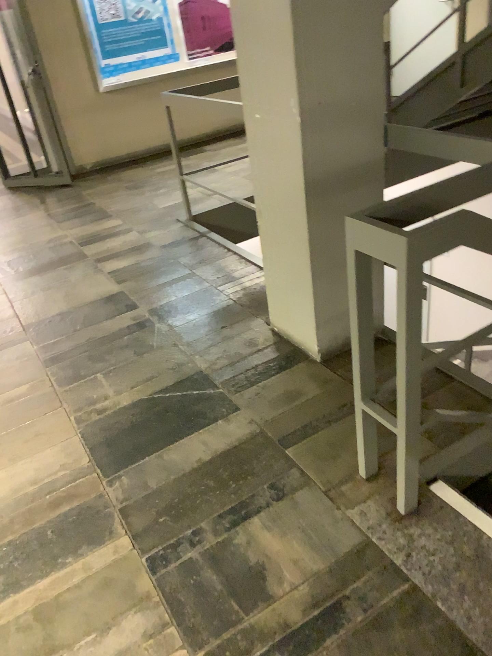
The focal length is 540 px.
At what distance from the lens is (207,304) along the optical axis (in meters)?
2.93

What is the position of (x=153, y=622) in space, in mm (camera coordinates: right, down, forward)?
(-241, 800, 1443)

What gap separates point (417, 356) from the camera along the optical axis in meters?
1.47

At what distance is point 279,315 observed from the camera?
8.18 ft

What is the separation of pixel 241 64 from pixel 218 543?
1657 millimetres

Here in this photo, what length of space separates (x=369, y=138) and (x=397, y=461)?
1189 mm

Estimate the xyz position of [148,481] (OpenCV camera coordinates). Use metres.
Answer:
(-0.33, 0.56, 1.88)

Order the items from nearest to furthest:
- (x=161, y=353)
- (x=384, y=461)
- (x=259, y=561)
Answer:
1. (x=259, y=561)
2. (x=384, y=461)
3. (x=161, y=353)

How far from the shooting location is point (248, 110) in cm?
208

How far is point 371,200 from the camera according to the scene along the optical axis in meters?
2.14

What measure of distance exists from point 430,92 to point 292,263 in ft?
10.3

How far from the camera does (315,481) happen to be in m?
1.79

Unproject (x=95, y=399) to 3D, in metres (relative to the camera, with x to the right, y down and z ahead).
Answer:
(-0.64, 0.34, 2.33)

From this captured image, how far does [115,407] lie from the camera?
227 centimetres

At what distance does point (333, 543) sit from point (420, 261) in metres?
0.86

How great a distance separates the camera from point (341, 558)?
5.03ft

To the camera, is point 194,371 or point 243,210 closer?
point 194,371

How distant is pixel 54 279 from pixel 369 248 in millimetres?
2663

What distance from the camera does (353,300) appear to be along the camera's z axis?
1.48 metres

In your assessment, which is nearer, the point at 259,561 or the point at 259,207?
the point at 259,561

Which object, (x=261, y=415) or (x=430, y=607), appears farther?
(x=261, y=415)

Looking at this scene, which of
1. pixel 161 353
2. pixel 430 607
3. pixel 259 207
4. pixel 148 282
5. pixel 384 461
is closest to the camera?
pixel 430 607

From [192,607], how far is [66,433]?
97 cm
